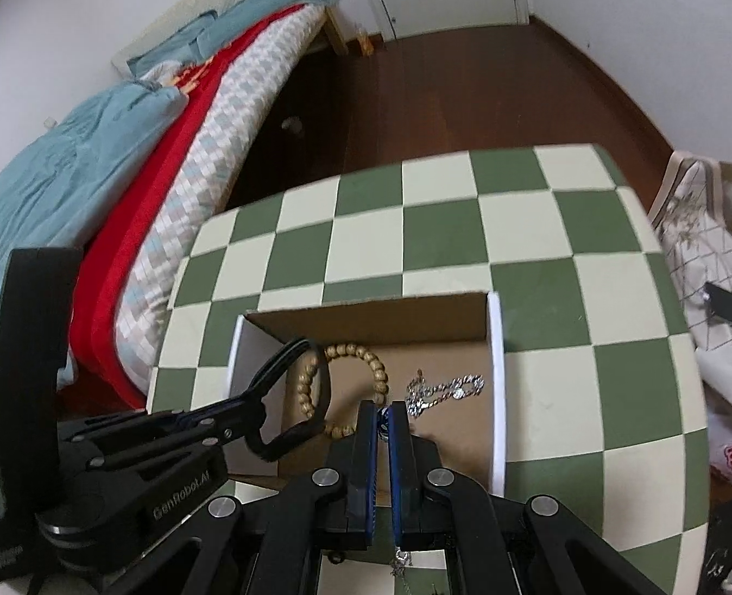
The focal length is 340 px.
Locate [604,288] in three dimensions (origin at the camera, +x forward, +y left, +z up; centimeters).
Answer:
(22.6, -19.5, 1.1)

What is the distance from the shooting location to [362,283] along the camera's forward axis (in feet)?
1.00

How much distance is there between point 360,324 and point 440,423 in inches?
3.63

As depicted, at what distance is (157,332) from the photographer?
0.41 metres

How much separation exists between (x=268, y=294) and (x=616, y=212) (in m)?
0.36

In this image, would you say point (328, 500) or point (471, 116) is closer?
point (328, 500)

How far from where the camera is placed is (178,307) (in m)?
0.39

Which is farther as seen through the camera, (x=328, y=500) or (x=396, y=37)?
(x=396, y=37)

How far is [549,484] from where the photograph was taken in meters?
0.18

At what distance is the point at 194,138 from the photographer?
604 mm

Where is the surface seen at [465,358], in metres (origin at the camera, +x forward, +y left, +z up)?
(0.242, -0.074, -0.045)

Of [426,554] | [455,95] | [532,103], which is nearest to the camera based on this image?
[426,554]

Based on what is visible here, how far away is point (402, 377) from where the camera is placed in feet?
0.82

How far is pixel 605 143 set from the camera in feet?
2.71

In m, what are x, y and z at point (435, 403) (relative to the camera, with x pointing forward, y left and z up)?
(0.232, -0.050, -0.077)

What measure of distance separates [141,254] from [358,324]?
0.42 metres

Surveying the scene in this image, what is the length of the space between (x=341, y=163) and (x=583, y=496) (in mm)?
1174

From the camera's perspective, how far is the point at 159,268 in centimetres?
45.1

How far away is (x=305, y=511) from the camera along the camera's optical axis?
59 millimetres

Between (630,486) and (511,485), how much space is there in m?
0.10

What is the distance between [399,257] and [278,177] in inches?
42.71

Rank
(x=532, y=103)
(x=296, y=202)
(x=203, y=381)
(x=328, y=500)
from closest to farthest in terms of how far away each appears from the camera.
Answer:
(x=328, y=500) → (x=203, y=381) → (x=296, y=202) → (x=532, y=103)
